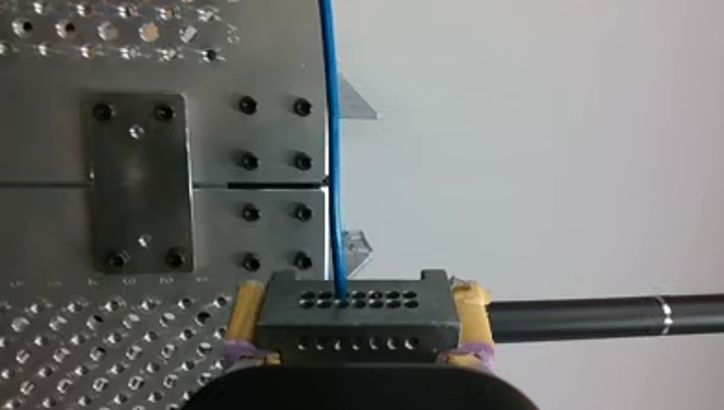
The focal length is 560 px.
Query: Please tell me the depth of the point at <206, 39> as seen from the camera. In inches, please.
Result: About 11.7 inches
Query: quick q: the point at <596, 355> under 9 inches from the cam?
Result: No
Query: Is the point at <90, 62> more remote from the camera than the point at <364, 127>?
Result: No
